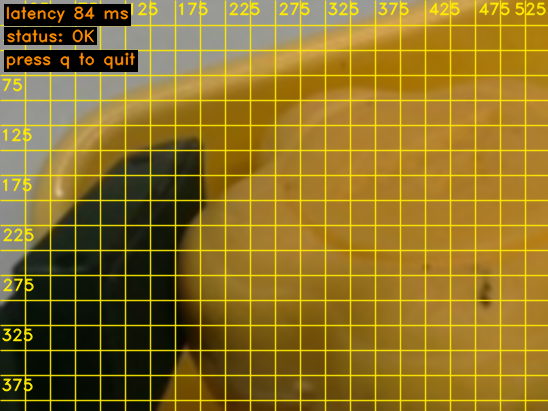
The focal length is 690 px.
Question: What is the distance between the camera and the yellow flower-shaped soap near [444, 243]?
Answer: roughly 68 millimetres

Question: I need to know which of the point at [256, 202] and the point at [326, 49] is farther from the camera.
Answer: the point at [326, 49]

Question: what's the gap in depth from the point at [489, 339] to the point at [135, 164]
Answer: roughly 30 millimetres

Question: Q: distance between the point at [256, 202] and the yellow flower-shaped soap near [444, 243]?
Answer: roughly 22 millimetres

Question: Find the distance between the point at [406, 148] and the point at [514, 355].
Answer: roughly 28 millimetres

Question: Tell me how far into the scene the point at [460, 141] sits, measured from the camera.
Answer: roughly 78 millimetres

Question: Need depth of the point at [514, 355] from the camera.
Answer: roughly 61 millimetres

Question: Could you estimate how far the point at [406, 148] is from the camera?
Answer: roughly 79 millimetres

